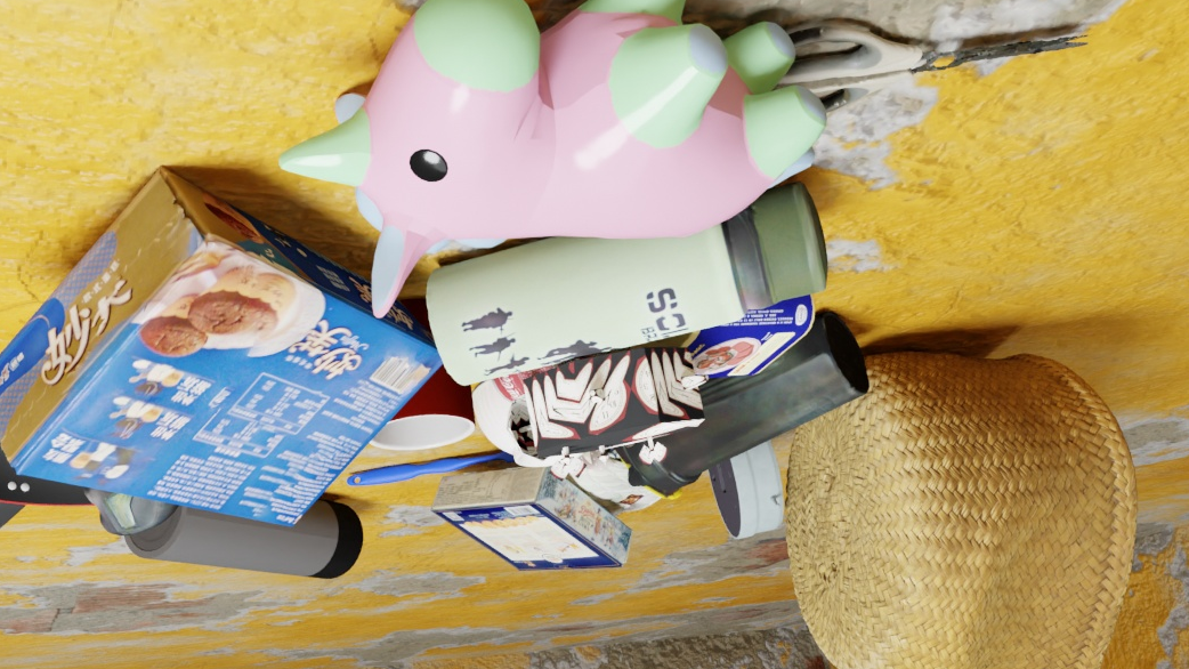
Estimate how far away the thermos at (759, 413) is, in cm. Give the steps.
Opposite edges: (626, 461), (857, 344)
Real size across the line of sight ~ 21.4 cm
Size in the image = sqrt((857 - 626)**2 + (461 - 344)**2) = 259 px
Focal length ~ 1050 px
Distance = focal length * real size / size in the image = 1050 * 21.4 / 259 = 86.8 cm
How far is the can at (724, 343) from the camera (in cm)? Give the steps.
Opposite edges: (659, 345), (808, 295)
Real size across the line of sight ~ 11.0 cm
Size in the image = sqrt((808 - 659)**2 + (345 - 295)**2) = 157 px
Distance = focal length * real size / size in the image = 1050 * 11.0 / 157 = 73.6 cm
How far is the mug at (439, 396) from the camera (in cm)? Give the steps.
Opposite edges: (424, 298), (391, 450)
Real size across the line of sight ~ 10.7 cm
Size in the image = sqrt((424 - 391)**2 + (450 - 298)**2) = 156 px
Distance = focal length * real size / size in the image = 1050 * 10.7 / 156 = 72.0 cm
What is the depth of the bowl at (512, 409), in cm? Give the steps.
Opposite edges: (489, 380), (559, 475)
Real size across the line of sight ~ 9.9 cm
Size in the image = sqrt((559 - 489)**2 + (475 - 380)**2) = 118 px
Distance = focal length * real size / size in the image = 1050 * 9.9 / 118 = 88.1 cm
